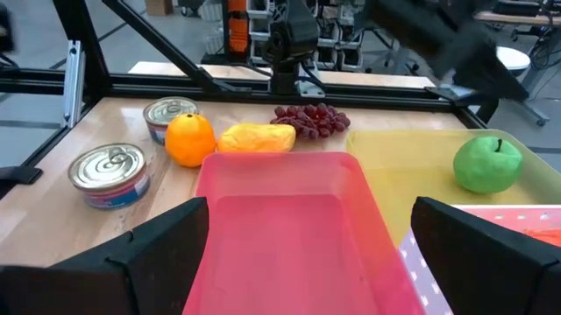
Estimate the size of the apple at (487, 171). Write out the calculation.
Physical size: about 8.1 cm
Edges: (487, 136), (487, 193)
Apparent size = 193 - 136 = 57 px
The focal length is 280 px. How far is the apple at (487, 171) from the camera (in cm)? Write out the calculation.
Depth = focal length * physical size / apparent size = 280 * 8.1 / 57 = 39.8 cm
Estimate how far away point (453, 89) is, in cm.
64.3
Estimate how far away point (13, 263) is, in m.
0.296
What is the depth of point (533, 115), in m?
2.437
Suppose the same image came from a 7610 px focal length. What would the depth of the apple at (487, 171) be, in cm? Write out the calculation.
Depth = focal length * physical size / apparent size = 7610 * 8.1 / 57 = 1081.4 cm
